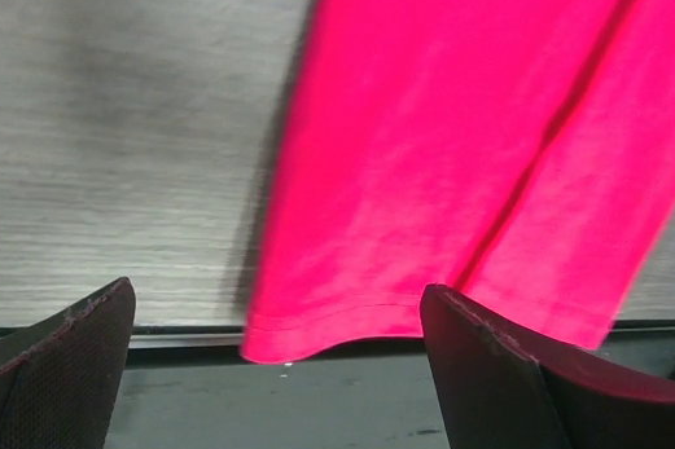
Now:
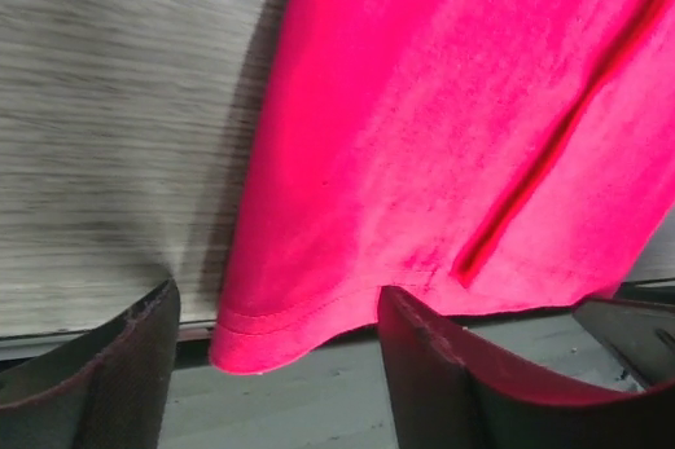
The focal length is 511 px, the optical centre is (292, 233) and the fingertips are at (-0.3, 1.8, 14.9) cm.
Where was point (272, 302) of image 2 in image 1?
[286, 307]
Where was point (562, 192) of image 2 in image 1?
[535, 232]
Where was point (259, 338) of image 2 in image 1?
[276, 334]
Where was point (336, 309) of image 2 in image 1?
[339, 320]
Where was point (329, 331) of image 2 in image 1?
[335, 338]
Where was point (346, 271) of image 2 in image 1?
[347, 289]
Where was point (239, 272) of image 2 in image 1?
[261, 281]
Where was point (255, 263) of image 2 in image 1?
[273, 277]
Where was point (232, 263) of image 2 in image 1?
[257, 276]
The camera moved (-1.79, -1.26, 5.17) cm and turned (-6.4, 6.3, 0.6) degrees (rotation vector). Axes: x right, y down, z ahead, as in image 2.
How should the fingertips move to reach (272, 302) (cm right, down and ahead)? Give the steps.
Same point in image 1: (286, 307)
Lens distortion: small
With the camera's turn undone = (286, 307) rotated by (6.4, -6.3, -0.6) degrees = (230, 250)
Parallax in y = 250 - 302 = -52 px
Pixels from centre = 250 - 233 = 17 px
Depth = (focal length * move down - pixels from centre * move ahead) / parallax = (511 * (-1.26) - 17 * 5.17) / (-52) = (-643.86 - 87.89) / (-52) = -731.75 / (-52) = 14.1 cm
Right of the camera = (x - centre x) * depth / focal length = (272 - 292) * 14.1 / 511 = -0.6 cm
Down from the camera = (y - centre y) * depth / focal length = (302 - 233) * 14.1 / 511 = 1.9 cm
From the fingertips = (right, down, depth) - fingertips = (-0.6, 1.9, 14.1) - (-0.3, 1.8, 14.9) = (-0.3, 0.1, -0.8) cm
Between the fingers? yes
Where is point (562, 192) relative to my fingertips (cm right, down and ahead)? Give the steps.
Same point in image 1: (535, 232)
Lens distortion: small
With the camera's turn undone = (535, 232) rotated by (6.4, -6.3, -0.6) degrees = (470, 174)
Parallax in x = 470 - 562 = -92 px
Pixels from centre = 470 - 292 = 178 px
Depth = (focal length * move right - pixels from centre * move ahead) / parallax = (511 * (-1.79) - 178 * 5.17) / (-92) = (-914.69 - 920.26) / (-92) = -1834.95 / (-92) = 19.9 cm
Right of the camera = (x - centre x) * depth / focal length = (562 - 292) * 19.9 / 511 = 10.5 cm
Down from the camera = (y - centre y) * depth / focal length = (192 - 233) * 19.9 / 511 = -1.6 cm
From the fingertips = (right, down, depth) - fingertips = (10.5, -1.6, 19.9) - (-0.3, 1.8, 14.9) = (10.8, -3.4, 5.0) cm
Between the fingers? no
